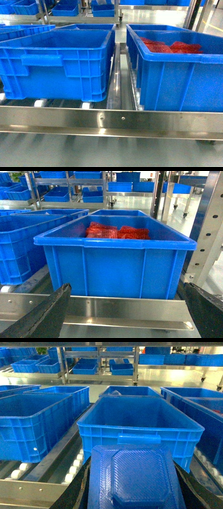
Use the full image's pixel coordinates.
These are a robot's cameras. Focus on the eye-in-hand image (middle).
(1) Along the tool's pointing axis, how far past the tip is the perforated steel post at column 209, row 230?
(A) 458 millimetres (B) 127 millimetres (C) 299 millimetres (D) 195 millimetres
Solution: C
(2) Along the tool's pointing axis, how far past the tip is the lip at column 115, row 243?
(A) 192 millimetres (B) 419 millimetres
Solution: A
(3) Along the tool's pointing axis, how far past the tip is the blue bin at column 115, row 261?
(A) 89 millimetres (B) 132 millimetres (C) 196 millimetres (D) 60 millimetres
Solution: C
